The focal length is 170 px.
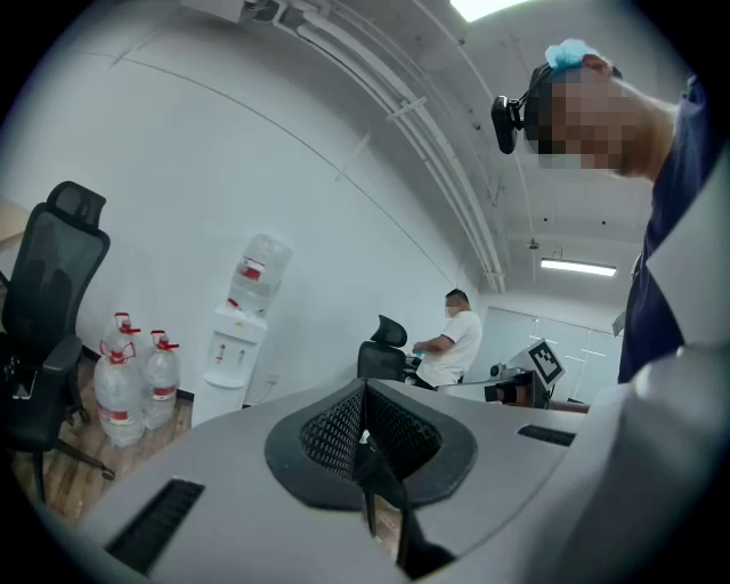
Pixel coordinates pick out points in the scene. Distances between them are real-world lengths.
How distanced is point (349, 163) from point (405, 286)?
1.420m

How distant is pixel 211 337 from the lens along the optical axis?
71.0cm

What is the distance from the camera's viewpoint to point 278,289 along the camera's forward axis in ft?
3.840

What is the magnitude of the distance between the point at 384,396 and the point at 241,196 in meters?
1.362

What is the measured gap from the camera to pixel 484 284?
3478 millimetres

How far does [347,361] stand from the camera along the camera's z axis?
5.316 feet

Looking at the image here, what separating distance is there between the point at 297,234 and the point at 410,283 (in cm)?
138.1

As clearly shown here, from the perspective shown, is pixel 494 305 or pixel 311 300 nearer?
pixel 311 300

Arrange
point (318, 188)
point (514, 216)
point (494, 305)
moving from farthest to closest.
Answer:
point (494, 305)
point (514, 216)
point (318, 188)

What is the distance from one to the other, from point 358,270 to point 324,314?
1.638 feet

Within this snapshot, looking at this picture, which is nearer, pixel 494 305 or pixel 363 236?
pixel 363 236

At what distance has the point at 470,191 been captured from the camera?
1.565 meters

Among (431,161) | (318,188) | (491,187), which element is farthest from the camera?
(491,187)

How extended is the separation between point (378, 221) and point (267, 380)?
1724 mm

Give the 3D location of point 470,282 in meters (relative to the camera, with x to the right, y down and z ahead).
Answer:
(2.206, -0.213, 3.221)

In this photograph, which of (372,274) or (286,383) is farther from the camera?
(372,274)

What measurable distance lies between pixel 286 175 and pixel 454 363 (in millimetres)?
1824

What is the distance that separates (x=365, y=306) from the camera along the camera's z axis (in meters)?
1.668

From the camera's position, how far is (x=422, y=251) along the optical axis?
83.29 inches

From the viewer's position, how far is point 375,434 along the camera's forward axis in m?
0.089

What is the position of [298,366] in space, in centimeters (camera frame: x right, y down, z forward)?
(-54.7, 62.2, 132.4)

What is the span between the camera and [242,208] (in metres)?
0.937

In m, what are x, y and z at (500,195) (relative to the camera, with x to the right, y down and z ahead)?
(2.213, -1.577, 2.139)
